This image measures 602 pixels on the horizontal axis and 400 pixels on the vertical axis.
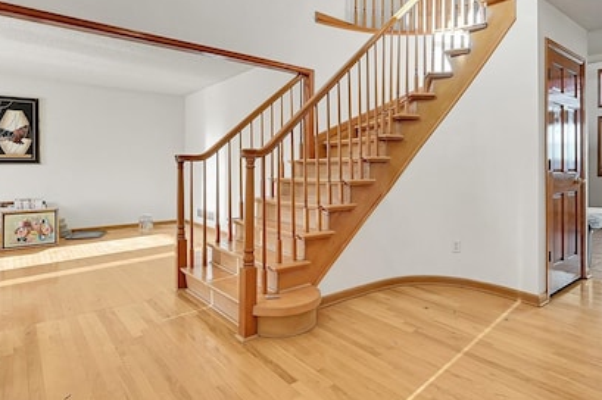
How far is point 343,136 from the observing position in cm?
395

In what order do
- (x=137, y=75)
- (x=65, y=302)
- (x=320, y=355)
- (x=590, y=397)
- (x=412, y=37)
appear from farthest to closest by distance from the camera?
(x=137, y=75), (x=412, y=37), (x=65, y=302), (x=320, y=355), (x=590, y=397)

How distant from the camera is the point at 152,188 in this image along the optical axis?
23.3ft

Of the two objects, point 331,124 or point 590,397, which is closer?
point 590,397

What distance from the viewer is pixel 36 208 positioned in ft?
18.7

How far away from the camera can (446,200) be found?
3276 millimetres

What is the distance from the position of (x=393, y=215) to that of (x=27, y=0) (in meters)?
3.06

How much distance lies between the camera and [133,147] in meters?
6.92

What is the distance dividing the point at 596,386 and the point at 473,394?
630mm

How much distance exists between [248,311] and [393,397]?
1031 millimetres

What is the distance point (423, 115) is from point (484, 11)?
3.53ft

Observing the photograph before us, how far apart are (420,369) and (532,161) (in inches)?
72.0

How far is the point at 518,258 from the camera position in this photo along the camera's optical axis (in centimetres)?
292

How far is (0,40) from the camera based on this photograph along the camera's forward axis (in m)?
4.31

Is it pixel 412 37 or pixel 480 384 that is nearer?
pixel 480 384

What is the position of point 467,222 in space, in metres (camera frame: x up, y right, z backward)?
(-0.19, 1.48, -3.20)

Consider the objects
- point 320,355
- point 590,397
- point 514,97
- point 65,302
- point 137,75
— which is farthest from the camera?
point 137,75

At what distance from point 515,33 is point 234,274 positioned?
3016 mm

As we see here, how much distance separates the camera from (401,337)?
2.42 meters

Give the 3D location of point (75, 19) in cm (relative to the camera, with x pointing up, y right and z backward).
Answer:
(131, -159, -281)

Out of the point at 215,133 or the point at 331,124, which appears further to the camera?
the point at 215,133

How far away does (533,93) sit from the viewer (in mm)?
2698

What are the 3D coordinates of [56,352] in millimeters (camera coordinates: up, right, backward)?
(-867, -1395, -2487)
